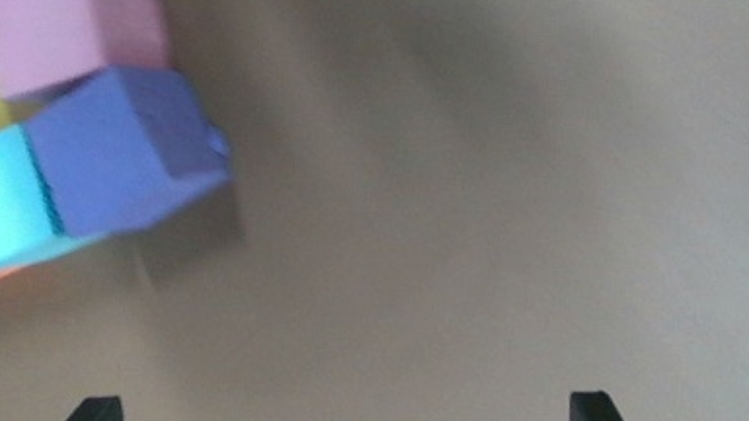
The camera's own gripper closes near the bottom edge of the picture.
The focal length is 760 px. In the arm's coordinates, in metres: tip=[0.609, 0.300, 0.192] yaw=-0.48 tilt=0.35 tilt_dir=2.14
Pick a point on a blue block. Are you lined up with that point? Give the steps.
Blue block: at (127, 147)
Where the gripper would land: (499, 278)
Error right in the picture ≈ -0.152 m
Error up in the picture ≈ 0.063 m
Picture right, in the arm's axes = (cos(yaw), sin(yaw)) = (cos(-0.48), sin(-0.48)) = (0.887, -0.462)
Picture up, in the arm's axes = (-sin(yaw), cos(yaw)) = (0.462, 0.887)
Move = error right × picture right + error up × picture up = -0.152 × (0.887, -0.462) + 0.063 × (0.462, 0.887) = (-0.106, 0.126) m
Goal = tip + move = (0.609, 0.300) + (-0.106, 0.126) = (0.503, 0.426) m
Length of the move = √((-0.106)² + 0.126²) = 0.165 m
Lined up (within 0.02 m)? 0.165 ≥ 0.02, so no
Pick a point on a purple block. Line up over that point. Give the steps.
Purple block: at (67, 14)
Where the gripper would land: (499, 278)
Error right in the picture ≈ -0.187 m
Error up in the picture ≈ 0.125 m
Picture right, in the arm's axes = (cos(yaw), sin(yaw)) = (cos(-0.48), sin(-0.48)) = (0.887, -0.462)
Picture up, in the arm's axes = (-sin(yaw), cos(yaw)) = (0.462, 0.887)
Move = error right × picture right + error up × picture up = -0.187 × (0.887, -0.462) + 0.125 × (0.462, 0.887) = (-0.108, 0.197) m
Goal = tip + move = (0.609, 0.300) + (-0.108, 0.197) = (0.501, 0.497) m
Length of the move = √((-0.108)² + 0.197²) = 0.225 m
Lined up before moving (within 0.02 m)? 0.225 ≥ 0.02, so no
